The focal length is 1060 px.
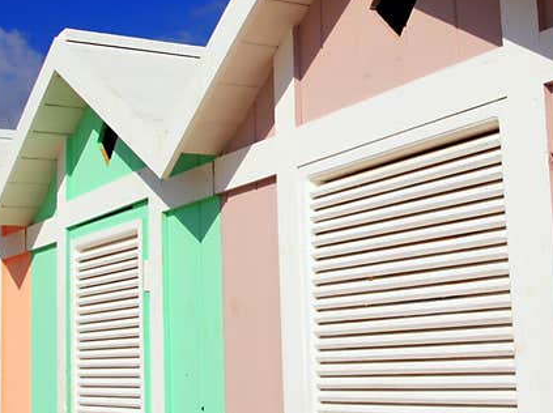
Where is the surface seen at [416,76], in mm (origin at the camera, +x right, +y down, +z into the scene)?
(528, -493, 3983)

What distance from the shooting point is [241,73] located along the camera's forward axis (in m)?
4.93

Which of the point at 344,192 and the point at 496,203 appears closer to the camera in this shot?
the point at 496,203

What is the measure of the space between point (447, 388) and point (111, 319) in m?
3.00

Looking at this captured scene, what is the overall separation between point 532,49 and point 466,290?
34.5 inches

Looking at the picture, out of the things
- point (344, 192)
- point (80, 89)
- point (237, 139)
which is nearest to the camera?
point (344, 192)

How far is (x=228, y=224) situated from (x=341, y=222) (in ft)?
3.35

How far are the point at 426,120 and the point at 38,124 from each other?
3754 mm

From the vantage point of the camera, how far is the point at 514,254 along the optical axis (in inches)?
136

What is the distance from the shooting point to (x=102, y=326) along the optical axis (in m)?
6.43

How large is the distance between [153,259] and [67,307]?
131cm

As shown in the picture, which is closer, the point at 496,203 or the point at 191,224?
the point at 496,203

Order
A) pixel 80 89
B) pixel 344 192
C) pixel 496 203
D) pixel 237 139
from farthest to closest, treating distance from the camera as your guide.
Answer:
pixel 80 89 → pixel 237 139 → pixel 344 192 → pixel 496 203

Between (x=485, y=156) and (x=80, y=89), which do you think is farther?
(x=80, y=89)

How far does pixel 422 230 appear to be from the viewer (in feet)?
12.8

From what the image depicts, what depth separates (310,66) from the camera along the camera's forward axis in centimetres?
465

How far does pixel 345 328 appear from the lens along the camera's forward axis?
429cm

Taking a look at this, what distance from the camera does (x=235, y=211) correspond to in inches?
204

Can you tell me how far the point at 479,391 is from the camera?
12.0 feet

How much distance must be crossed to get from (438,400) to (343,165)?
108 cm

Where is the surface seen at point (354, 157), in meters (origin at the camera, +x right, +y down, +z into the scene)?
(0.32, -0.20, 4.27)

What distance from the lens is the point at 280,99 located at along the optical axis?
15.8 ft

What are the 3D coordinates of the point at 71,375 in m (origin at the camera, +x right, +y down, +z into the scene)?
(-1.28, 1.07, 6.82)
